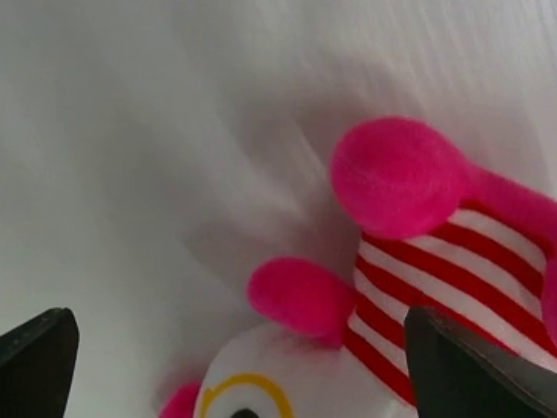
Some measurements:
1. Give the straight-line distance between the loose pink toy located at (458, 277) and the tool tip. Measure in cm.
7.6 cm.
